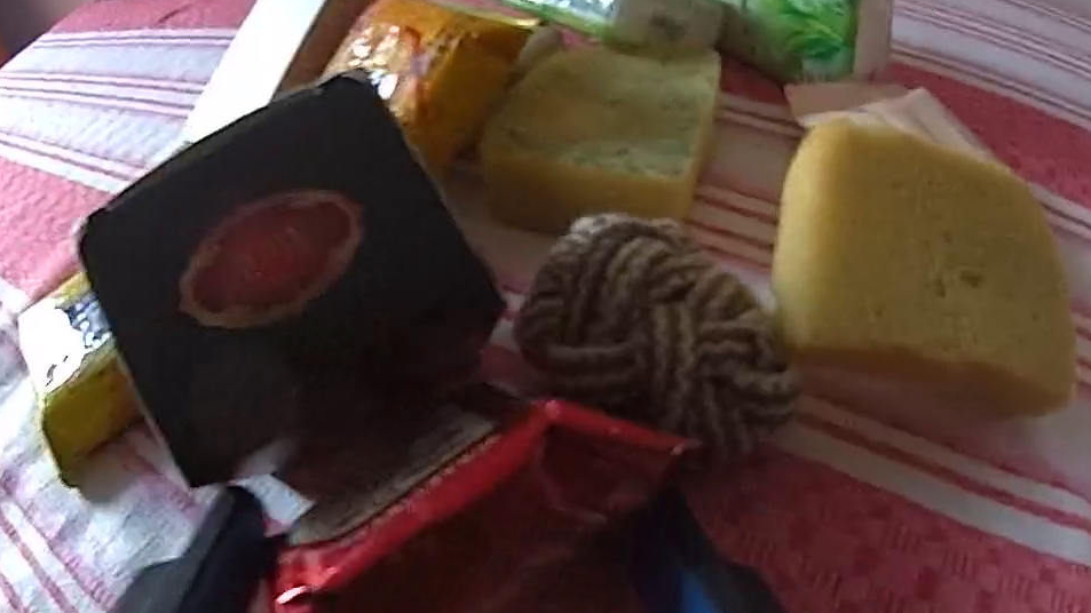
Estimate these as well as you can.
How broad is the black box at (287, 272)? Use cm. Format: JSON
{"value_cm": 5.1}

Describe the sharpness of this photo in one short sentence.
The photo is soft and somewhat blurry.

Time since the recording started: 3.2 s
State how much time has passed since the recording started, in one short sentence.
3.2 s have passed since the recording started.

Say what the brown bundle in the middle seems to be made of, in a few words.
Twisted yarn or cord

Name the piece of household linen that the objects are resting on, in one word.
Tablecloth

